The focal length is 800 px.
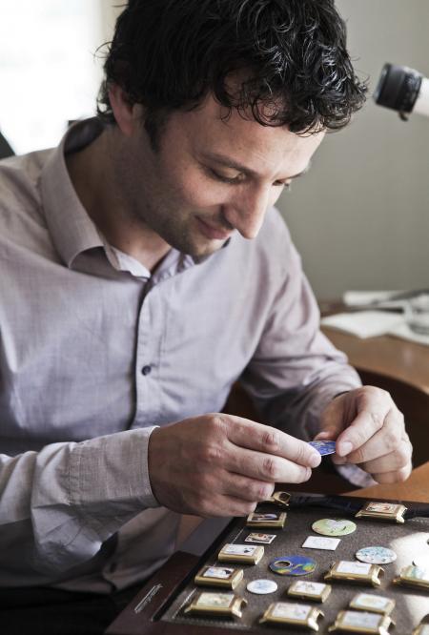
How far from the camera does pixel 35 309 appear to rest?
113cm

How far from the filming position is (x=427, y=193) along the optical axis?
213cm

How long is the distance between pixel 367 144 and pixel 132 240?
1131 millimetres

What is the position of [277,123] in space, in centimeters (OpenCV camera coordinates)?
(8, -24, 100)

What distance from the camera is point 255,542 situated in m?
0.86

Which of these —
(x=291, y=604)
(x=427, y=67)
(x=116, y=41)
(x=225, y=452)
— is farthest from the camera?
(x=427, y=67)

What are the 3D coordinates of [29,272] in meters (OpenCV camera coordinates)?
(-0.26, -0.06, 1.14)

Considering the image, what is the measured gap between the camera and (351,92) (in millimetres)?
1044

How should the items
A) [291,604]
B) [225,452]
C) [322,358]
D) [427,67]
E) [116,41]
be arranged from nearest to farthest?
[291,604]
[225,452]
[116,41]
[322,358]
[427,67]

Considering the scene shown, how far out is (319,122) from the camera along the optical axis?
1.03 m

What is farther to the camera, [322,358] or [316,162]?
[316,162]

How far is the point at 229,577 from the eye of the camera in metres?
0.77

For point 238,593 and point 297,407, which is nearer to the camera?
point 238,593

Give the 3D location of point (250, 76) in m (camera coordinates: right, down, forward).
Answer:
(0.04, -0.29, 0.98)

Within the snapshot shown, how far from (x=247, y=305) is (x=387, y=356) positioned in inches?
17.1

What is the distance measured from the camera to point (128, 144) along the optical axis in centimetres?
117

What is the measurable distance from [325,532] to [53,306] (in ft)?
1.67

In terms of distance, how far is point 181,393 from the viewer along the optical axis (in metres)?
1.26

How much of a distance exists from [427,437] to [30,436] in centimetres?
75

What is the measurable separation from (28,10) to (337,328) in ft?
4.21

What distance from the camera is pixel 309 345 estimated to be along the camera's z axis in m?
1.40

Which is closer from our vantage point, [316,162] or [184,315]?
[184,315]

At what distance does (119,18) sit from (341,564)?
802mm
